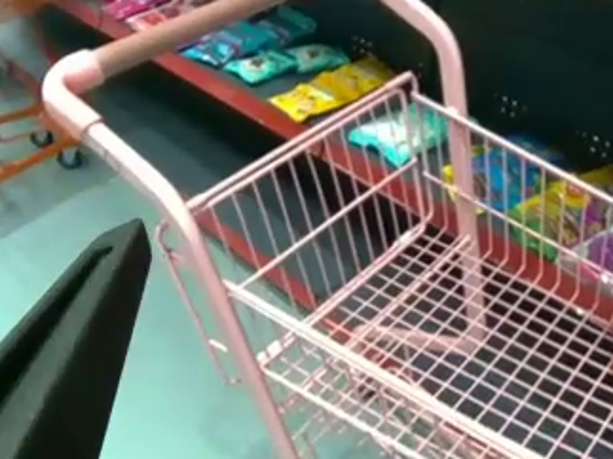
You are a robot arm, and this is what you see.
So how much further back is pixel (217,71) than pixel (465,194), then? I need it in feet. Roughly is fine.
Answer:
approximately 2ft
So how much further back is pixel (84,177) than pixel (355,40), then? I need it in feet. Roughly is fine.
Answer:
approximately 2ft
So how much further back is pixel (10,243) than pixel (215,294), then? I need it in feet. Roughly is fine.
Answer:
approximately 4ft
For the log: distance between pixel (355,40) and pixel (10,243)? I need it in feet. Roughly is fine.
Answer:
approximately 4ft
Estimate the real-world distance between pixel (574,268) and pixel (84,177). I need it in feet. Roughly is fine.
Answer:
approximately 5ft
So how far away from us is pixel (574,268) in this picture? I need it in feet. Roughly is fine.
Answer:
approximately 3ft
